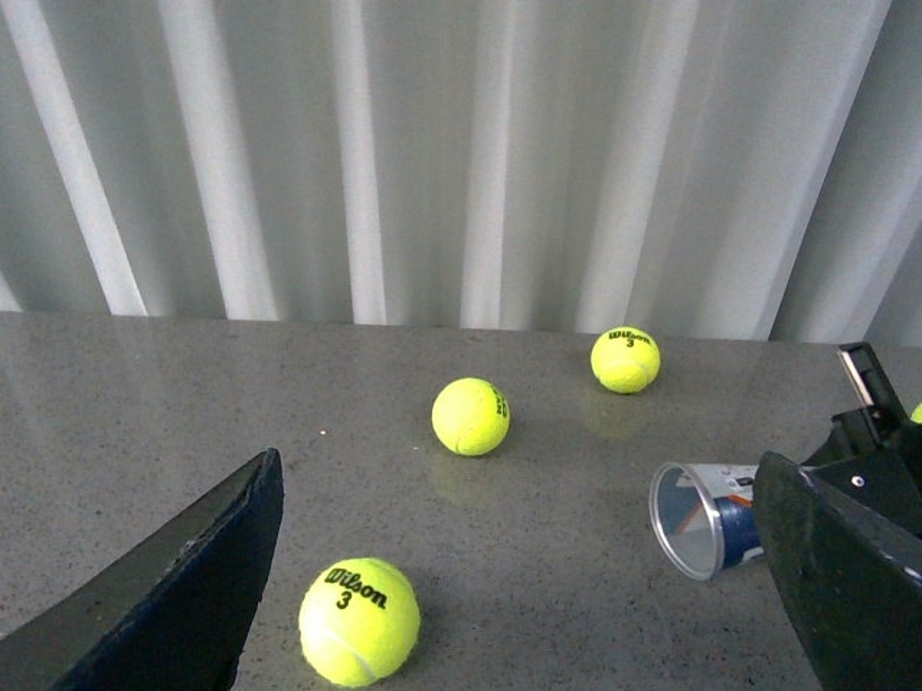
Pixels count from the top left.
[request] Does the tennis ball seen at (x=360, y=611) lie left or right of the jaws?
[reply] left
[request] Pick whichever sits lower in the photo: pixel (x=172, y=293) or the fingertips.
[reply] the fingertips
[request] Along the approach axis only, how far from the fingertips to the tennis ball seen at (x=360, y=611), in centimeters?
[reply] 12.0
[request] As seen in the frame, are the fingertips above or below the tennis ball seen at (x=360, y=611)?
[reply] above
